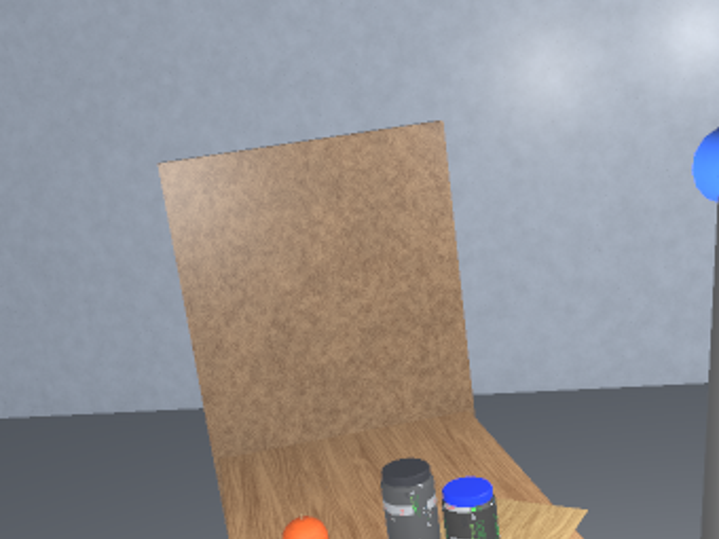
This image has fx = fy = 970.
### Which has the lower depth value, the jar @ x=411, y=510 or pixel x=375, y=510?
The jar @ x=411, y=510.

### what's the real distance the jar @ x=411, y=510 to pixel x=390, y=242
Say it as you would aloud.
Two feet.

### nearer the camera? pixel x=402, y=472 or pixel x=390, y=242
Pixel x=402, y=472.

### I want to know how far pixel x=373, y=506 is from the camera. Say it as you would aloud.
Five feet.

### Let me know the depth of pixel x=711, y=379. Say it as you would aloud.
Three feet.

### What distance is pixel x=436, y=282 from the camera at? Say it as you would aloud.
Six feet.

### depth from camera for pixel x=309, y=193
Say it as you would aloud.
Six feet.

